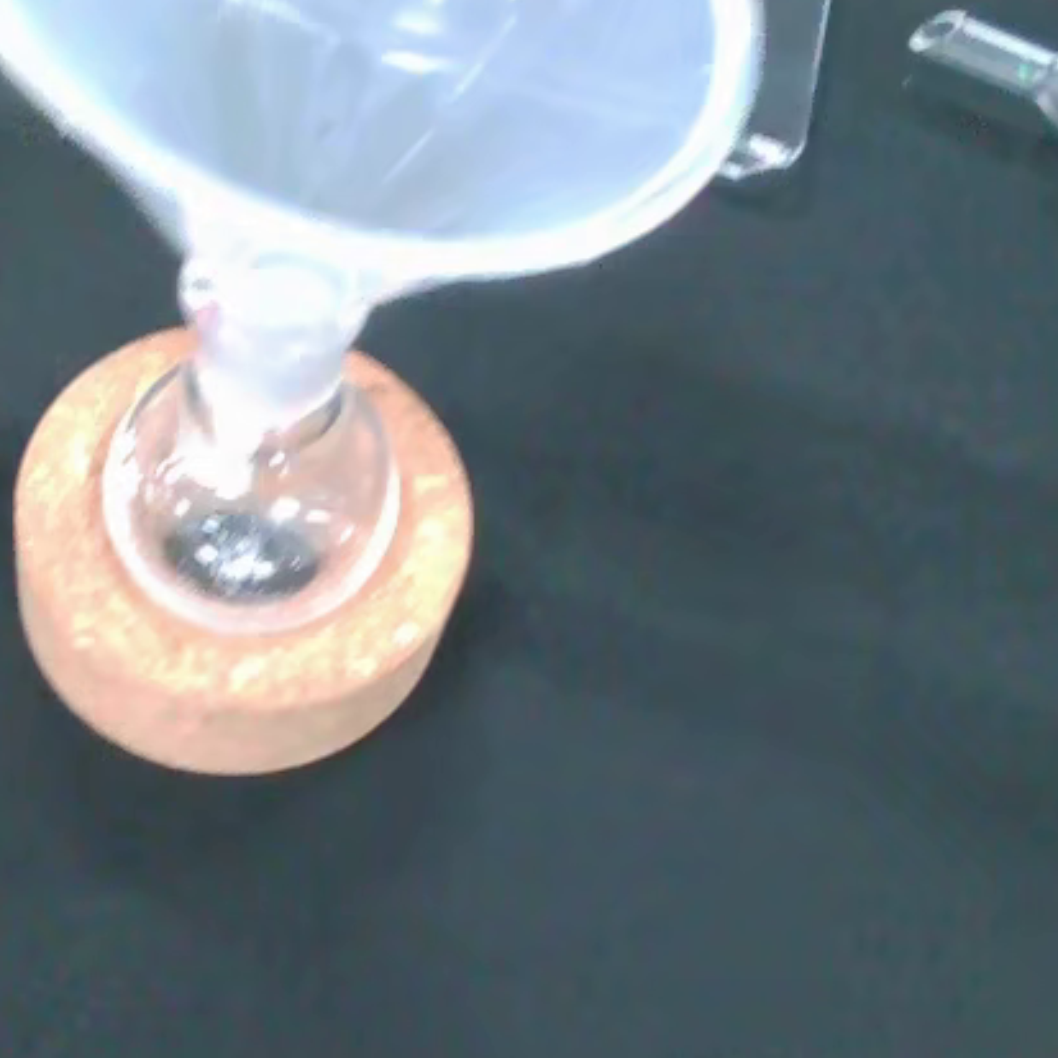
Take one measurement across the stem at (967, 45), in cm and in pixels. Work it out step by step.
True size ≈ 3.5 cm
Edge pixels: (921, 26), (1044, 78)
Size in the image = √((1044 - 921)² + (78 - 26)²) = 134 px
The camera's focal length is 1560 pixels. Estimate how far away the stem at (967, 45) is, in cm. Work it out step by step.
Distance = focal length · true size / size in the image = 1560 · 3.5 / 134 = 40.7 cm
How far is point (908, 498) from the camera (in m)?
0.347
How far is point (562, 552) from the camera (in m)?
0.318
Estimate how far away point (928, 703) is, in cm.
32.1
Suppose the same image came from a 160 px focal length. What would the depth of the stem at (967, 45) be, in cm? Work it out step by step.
Distance = focal length · true size / size in the image = 160 · 3.5 / 134 = 4.2 cm
